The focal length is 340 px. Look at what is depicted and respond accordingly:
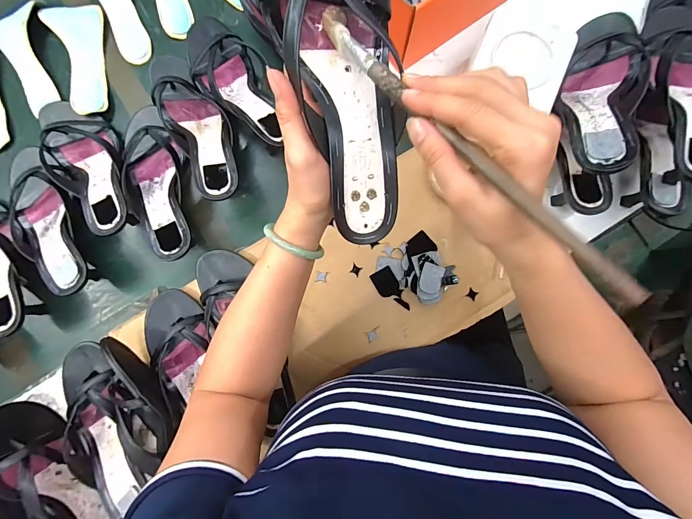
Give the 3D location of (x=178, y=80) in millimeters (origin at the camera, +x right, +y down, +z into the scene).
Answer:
(-235, -250, 480)

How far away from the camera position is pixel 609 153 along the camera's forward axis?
14.00 inches

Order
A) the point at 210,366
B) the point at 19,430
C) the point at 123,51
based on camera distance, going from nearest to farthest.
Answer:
the point at 210,366
the point at 19,430
the point at 123,51

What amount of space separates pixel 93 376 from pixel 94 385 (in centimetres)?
1.6

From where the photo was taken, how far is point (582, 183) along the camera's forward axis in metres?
0.41

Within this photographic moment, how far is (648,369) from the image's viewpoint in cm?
29.8

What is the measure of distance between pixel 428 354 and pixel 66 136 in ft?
2.00

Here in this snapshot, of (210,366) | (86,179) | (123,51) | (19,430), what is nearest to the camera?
(210,366)

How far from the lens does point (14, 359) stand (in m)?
0.48

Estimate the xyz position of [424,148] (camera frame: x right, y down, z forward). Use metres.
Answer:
(0.050, -0.071, 0.220)

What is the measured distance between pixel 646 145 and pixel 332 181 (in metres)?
0.42

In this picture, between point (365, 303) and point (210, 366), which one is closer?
point (210, 366)

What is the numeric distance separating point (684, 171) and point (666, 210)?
0.164 ft

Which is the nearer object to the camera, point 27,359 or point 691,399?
point 27,359

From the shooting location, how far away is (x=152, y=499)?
216mm

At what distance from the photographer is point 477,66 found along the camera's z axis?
1.254 ft

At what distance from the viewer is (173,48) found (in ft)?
1.75

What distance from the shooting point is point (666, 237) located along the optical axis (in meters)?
1.04

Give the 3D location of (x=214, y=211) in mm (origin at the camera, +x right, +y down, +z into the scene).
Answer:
(-197, -71, 507)

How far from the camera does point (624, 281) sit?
0.18 metres

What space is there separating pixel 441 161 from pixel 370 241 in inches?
3.90

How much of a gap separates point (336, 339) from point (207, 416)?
209mm

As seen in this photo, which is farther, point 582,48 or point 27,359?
point 27,359
